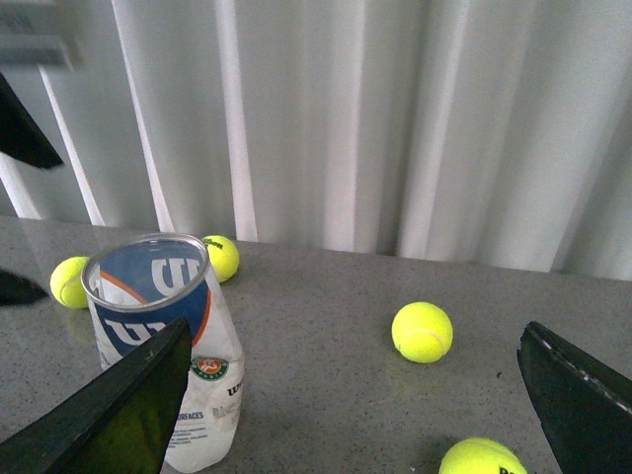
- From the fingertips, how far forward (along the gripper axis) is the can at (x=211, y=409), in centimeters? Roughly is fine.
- 10 cm
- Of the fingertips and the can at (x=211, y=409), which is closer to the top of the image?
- The fingertips
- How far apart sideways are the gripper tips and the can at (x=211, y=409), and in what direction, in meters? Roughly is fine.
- Left: 0.08 m
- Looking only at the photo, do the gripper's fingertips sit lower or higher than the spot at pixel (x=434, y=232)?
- Lower
